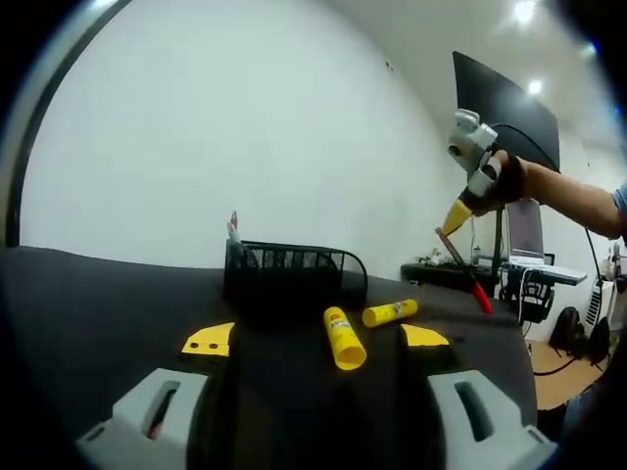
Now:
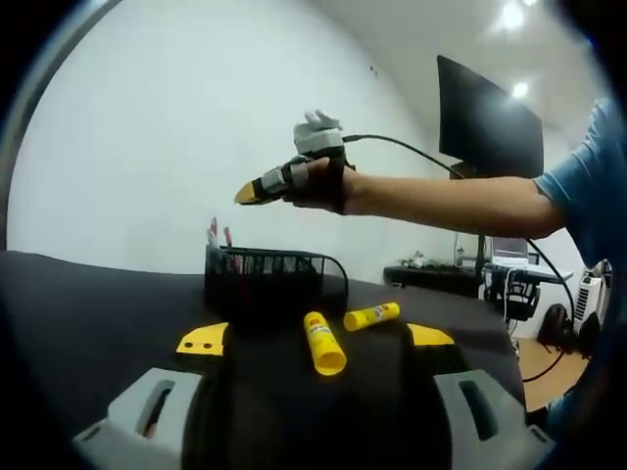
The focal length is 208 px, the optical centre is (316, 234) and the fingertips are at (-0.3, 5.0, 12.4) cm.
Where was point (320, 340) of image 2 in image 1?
[341, 334]
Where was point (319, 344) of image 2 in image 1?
[340, 338]
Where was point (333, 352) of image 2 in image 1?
[353, 347]
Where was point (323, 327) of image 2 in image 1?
[344, 322]
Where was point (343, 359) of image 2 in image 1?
[363, 354]
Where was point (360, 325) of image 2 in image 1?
[379, 321]
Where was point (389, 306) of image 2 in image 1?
[407, 303]
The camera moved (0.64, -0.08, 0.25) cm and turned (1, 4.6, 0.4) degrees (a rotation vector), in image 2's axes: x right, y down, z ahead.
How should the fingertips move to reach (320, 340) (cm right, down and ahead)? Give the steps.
Same point in image 1: (341, 334)
Lens distortion: small
Corrected for the turn = (341, 334) rotated by (-1, -4.6, -0.4) degrees = (325, 338)
Parallax in x = 325 − 320 = 5 px, too small to triangulate
Depth ≈ 19.1 cm
Right of the camera ≈ 0.4 cm
Down from the camera ≈ 10.7 cm
From the fingertips = (right, down, depth) − fingertips = (0.4, 10.7, 19.1) − (-0.3, 5.0, 12.4) = (0.7, 5.7, 6.7) cm
Would the fingertips close on that exact spot? no
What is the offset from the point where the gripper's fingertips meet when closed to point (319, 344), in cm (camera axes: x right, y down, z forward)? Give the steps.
Same point in image 1: (340, 338)
Lens distortion: small
Corrected for the turn = (340, 338) rotated by (-1, -4.6, -0.4) degrees = (324, 342)
Parallax in x = 324 − 319 = 5 px, too small to triangulate
Depth ≈ 18.4 cm
Right of the camera ≈ 0.2 cm
Down from the camera ≈ 10.8 cm
From the fingertips = (right, down, depth) − fingertips = (0.2, 10.8, 18.4) − (-0.3, 5.0, 12.4) = (0.5, 5.8, 6.0) cm
Would the fingertips close on that exact spot? no
